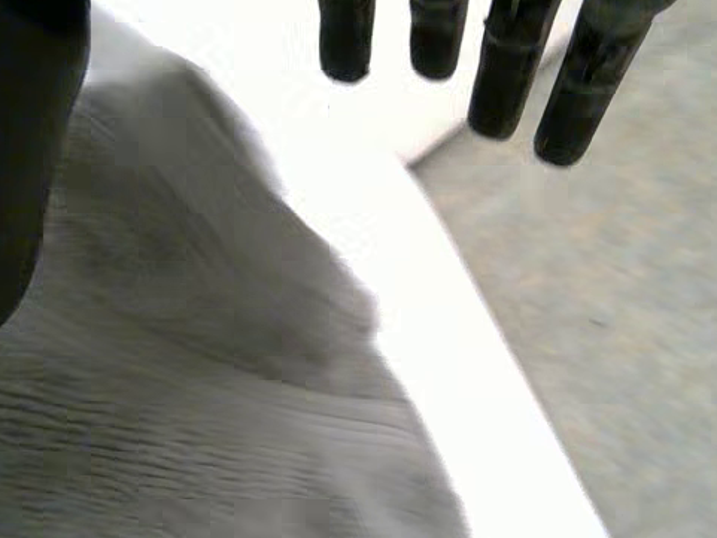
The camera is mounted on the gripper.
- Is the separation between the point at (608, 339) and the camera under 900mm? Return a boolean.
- True
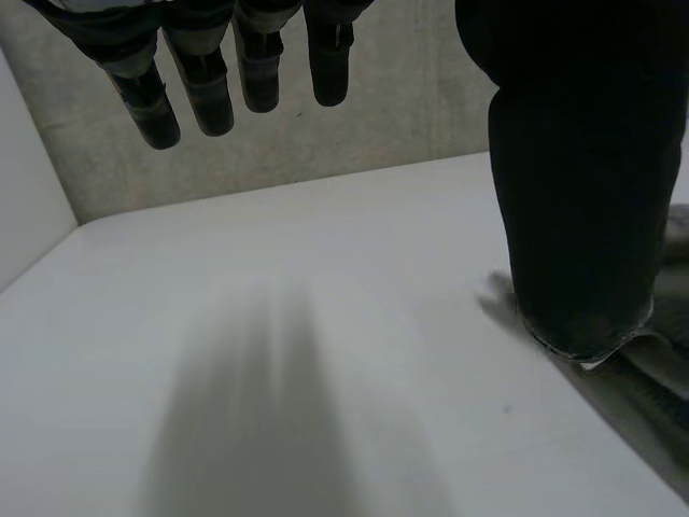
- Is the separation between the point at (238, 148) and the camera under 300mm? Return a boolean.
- False
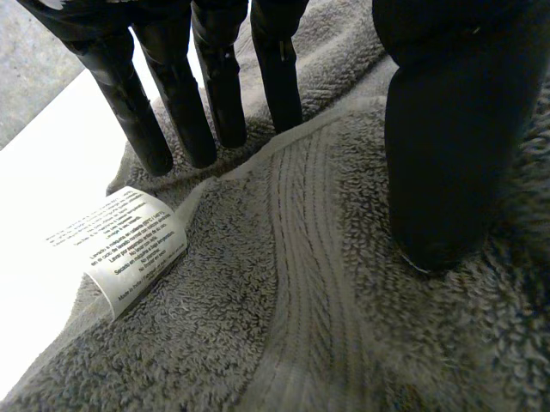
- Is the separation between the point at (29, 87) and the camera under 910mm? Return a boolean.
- True
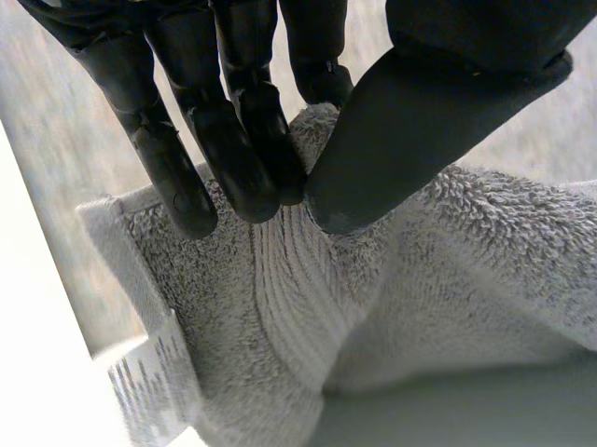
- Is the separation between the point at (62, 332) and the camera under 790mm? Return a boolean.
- True
